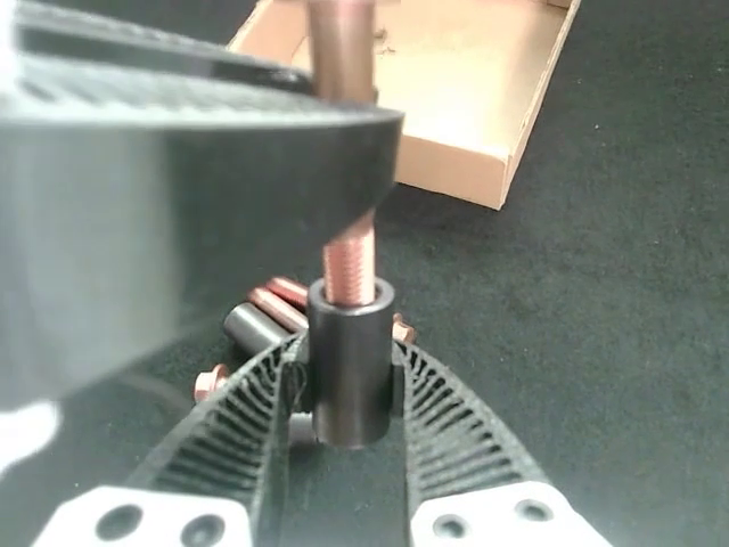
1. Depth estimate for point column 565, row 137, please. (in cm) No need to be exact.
About 28 cm.
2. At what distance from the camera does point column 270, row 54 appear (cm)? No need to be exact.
About 30 cm.
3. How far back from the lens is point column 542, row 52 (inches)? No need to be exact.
About 12 in.
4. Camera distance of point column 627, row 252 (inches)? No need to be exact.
About 9 in.
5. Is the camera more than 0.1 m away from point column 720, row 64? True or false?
True.
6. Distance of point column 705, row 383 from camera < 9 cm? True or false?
False.
